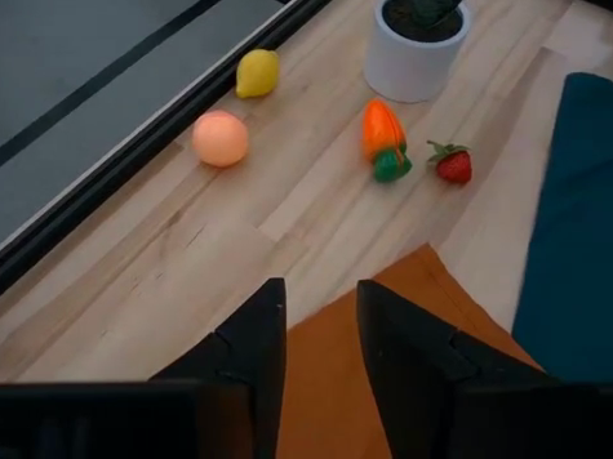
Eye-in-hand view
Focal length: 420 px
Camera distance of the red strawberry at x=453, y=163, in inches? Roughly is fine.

15 in.

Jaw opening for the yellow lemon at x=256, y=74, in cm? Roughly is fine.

4 cm.

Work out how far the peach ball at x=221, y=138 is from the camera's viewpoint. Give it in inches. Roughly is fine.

15 in.

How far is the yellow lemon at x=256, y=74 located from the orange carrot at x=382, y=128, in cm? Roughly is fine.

14 cm.

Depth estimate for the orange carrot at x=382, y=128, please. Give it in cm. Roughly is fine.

40 cm.

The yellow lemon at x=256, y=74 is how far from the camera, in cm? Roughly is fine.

43 cm.

